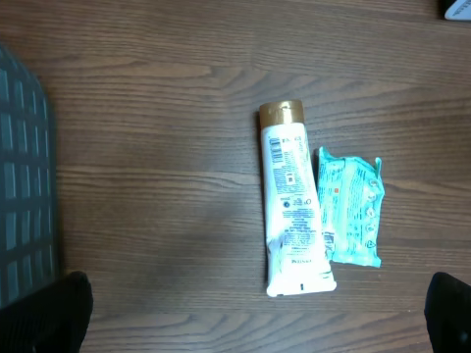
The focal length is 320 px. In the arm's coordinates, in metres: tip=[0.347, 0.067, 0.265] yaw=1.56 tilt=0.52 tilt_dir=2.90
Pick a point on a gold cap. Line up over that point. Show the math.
Gold cap: pixel (284, 112)
Spot straight below the gripper: (221, 218)
Gap right in the picture ≈ 0.062 m
Gap up in the picture ≈ 0.113 m
Picture right, in the arm's axes = (cos(yaw), sin(yaw)) = (cos(1.56), sin(1.56)) = (0.011, 1.000)
Picture up, in the arm's axes = (-sin(yaw), cos(yaw)) = (-1.000, 0.011)
Move = gap right · picture right + gap up · picture up = 0.062 · (0.011, 1.000) + 0.113 · (-1.000, 0.011) = (-0.112, 0.063) m
Goal = tip + move = (0.347, 0.067) + (-0.112, 0.063) = (0.235, 0.130) m
Length of the move = √((-0.112)² + 0.063²) = 0.129 m
Lined up already (within 0.02 m)? 0.129 ≥ 0.02, so no
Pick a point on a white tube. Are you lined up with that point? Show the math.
White tube: pixel (298, 268)
Spot straight below the gripper: (221, 218)
Gap right in the picture ≈ 0.082 m
Gap up in the picture ≈ -0.051 m
Picture right, in the arm's axes = (cos(yaw), sin(yaw)) = (cos(1.56), sin(1.56)) = (0.011, 1.000)
Picture up, in the arm's axes = (-sin(yaw), cos(yaw)) = (-1.000, 0.011)
Move = gap right · picture right + gap up · picture up = 0.082 · (0.011, 1.000) + (-0.051) · (-1.000, 0.011) = (0.052, 0.081) m
Goal = tip + move = (0.347, 0.067) + (0.052, 0.081) = (0.399, 0.148) m
Length of the move = √(0.052² + 0.081²) = 0.096 m
Lined up (within 0.02 m)? 0.096 ≥ 0.02, so no
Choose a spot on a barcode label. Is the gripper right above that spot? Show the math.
Barcode label: pixel (275, 142)
Spot straight below the gripper: (221, 218)
Gap right in the picture ≈ 0.053 m
Gap up in the picture ≈ 0.082 m
Picture right, in the arm's axes = (cos(yaw), sin(yaw)) = (cos(1.56), sin(1.56)) = (0.011, 1.000)
Picture up, in the arm's axes = (-sin(yaw), cos(yaw)) = (-1.000, 0.011)
Move = gap right · picture right + gap up · picture up = 0.053 · (0.011, 1.000) + 0.082 · (-1.000, 0.011) = (-0.081, 0.054) m
Goal = tip + move = (0.347, 0.067) + (-0.081, 0.054) = (0.266, 0.121) m
Length of the move = √((-0.081)² + 0.054²) = 0.097 m
Lined up (within 0.02 m)? 0.097 ≥ 0.02, so no
